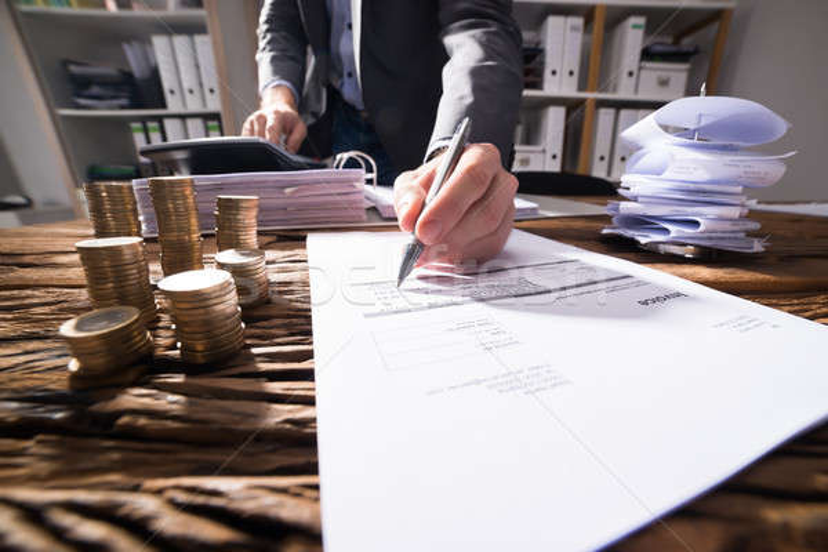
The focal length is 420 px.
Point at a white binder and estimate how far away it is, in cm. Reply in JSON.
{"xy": [624, 55], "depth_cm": 145.4}
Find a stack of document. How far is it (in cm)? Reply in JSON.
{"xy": [273, 196], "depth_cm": 51.2}
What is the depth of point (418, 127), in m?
0.925
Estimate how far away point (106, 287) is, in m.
0.261
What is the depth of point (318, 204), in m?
0.535
